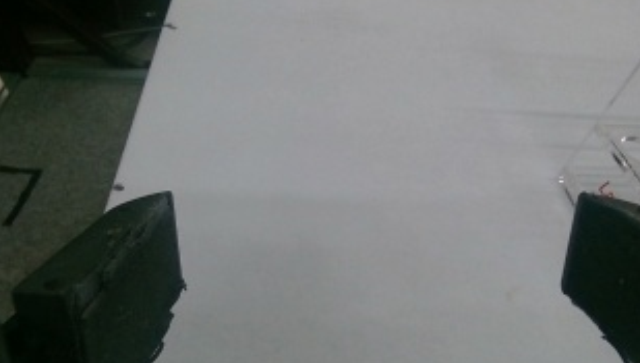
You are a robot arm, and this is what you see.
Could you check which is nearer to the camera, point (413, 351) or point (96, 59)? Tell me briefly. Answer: Point (413, 351), it seems.
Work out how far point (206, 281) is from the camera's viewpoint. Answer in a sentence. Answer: It's 6.1 in away.
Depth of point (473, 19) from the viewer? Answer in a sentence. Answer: I'd estimate 12.1 in.
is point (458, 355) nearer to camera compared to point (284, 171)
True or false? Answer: True
